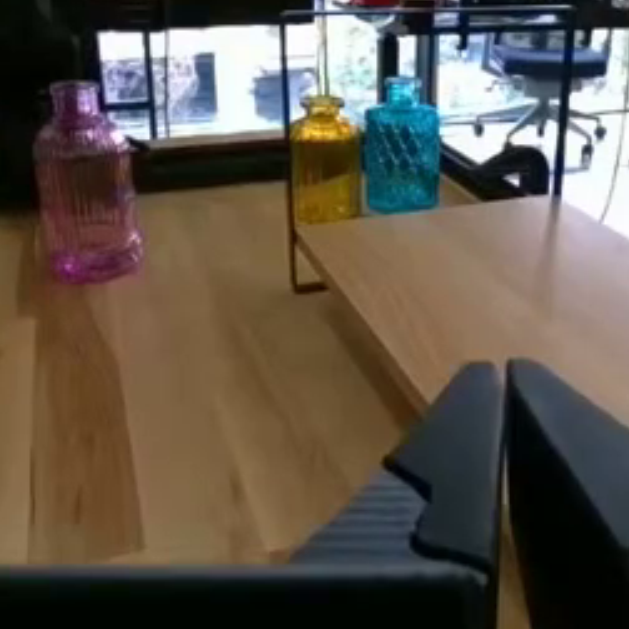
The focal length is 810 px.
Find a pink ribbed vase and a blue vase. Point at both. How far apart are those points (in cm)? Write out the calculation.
Pink ribbed vase: pixel (78, 151), depth ≈ 52.6 cm
Blue vase: pixel (400, 126), depth ≈ 68.2 cm
Gap in the image plane ≈ 20.9 cm
Depth gap = 68.2 - 52.6 = 15.6 cm
Total distance = √(gap in the image plane² + depth gap²) = √(20.9² + 15.6²) = 26.1 cm
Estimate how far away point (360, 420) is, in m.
0.408
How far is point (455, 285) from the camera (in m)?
0.457
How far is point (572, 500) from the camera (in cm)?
7.0
